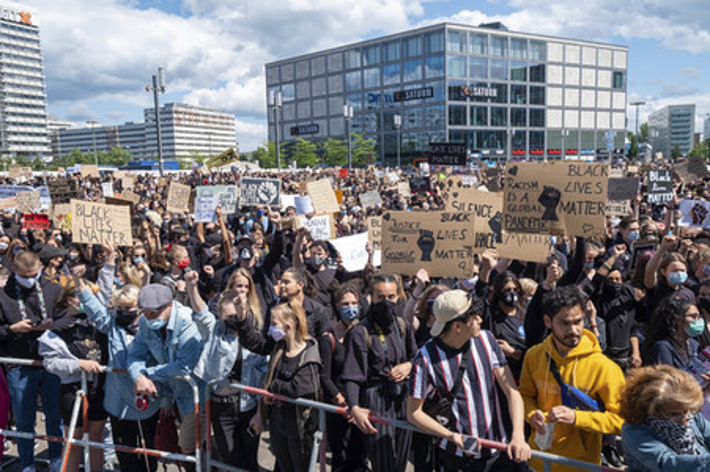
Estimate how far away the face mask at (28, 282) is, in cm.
375.0
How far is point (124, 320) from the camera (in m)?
3.330
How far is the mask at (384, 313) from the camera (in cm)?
287.0
